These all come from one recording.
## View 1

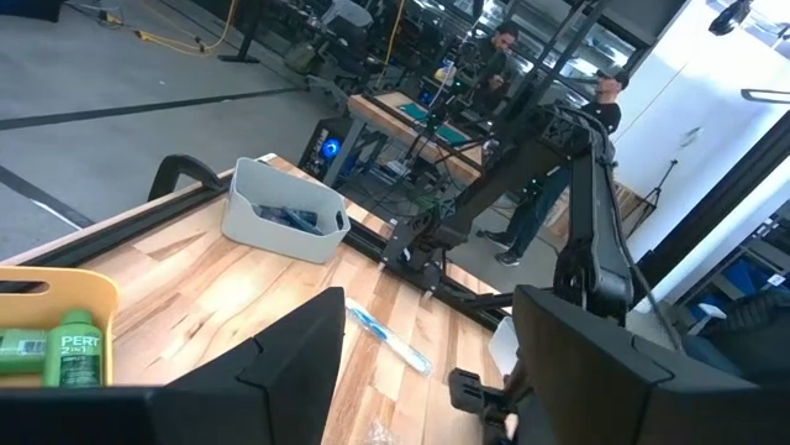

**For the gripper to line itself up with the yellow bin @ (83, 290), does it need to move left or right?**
left

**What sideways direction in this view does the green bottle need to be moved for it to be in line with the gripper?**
right

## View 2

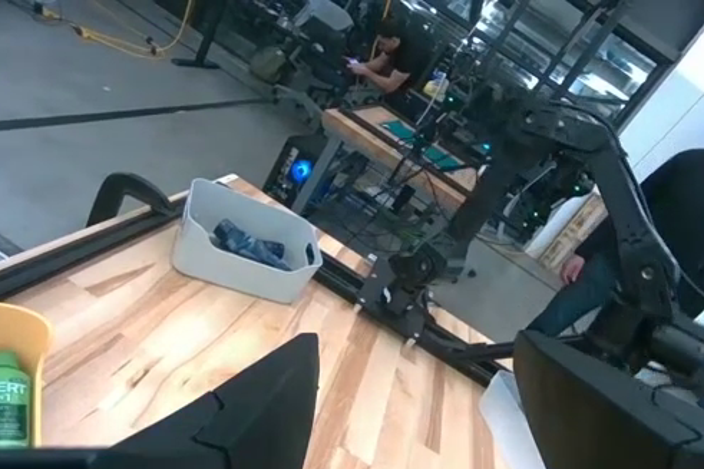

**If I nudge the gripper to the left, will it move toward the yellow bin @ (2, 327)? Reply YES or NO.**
YES

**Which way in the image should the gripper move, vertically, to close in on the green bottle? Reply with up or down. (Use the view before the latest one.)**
down

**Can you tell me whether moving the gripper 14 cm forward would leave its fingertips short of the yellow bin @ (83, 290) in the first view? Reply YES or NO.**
YES

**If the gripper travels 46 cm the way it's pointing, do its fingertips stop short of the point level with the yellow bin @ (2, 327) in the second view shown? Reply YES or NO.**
NO

